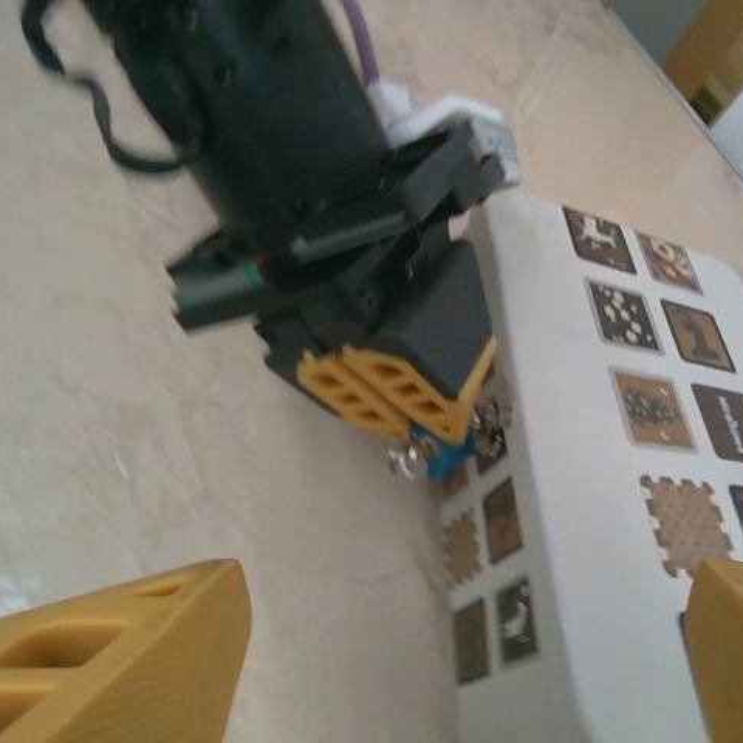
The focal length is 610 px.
distance camera the padlock at (449, 452)
Report lengths in cm.
22.5 centimeters.
Work out how far left or right the padlock at (449, 452) is from the claw. Report lengths in cm.
Left 0.7 centimeters.
